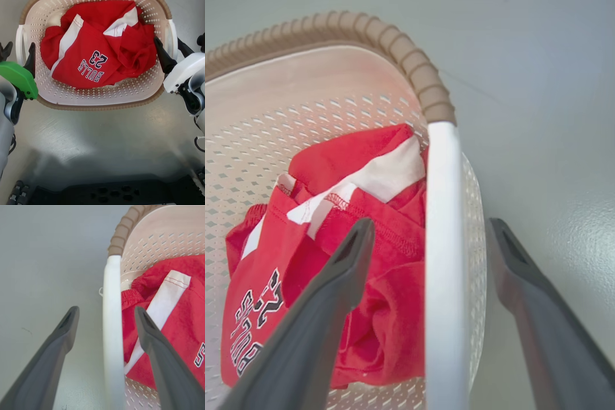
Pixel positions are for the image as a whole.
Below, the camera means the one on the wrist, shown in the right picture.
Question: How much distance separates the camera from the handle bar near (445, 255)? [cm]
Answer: 7.7 centimeters.

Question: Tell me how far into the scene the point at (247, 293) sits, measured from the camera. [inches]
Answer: 7.3 inches.

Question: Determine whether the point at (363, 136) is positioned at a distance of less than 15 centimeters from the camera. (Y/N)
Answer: N.

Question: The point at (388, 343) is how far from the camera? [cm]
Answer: 13.4 centimeters.

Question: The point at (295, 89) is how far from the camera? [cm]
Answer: 16.2 centimeters.

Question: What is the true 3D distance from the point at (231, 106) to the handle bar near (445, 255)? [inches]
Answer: 7.0 inches.

